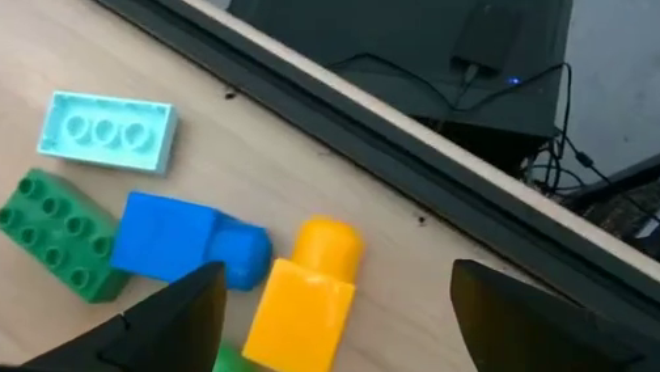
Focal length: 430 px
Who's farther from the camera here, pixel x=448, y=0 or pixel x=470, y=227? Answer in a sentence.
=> Pixel x=448, y=0 is the more distant one.
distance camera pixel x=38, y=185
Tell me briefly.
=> 17.5 centimetres from the camera.
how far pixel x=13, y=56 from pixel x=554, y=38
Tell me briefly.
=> About 58.4 centimetres, straight-line.
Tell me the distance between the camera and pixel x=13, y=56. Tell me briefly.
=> Estimated at 21.4 centimetres.
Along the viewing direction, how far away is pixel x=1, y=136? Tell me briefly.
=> Roughly 20.5 centimetres from the viewpoint.
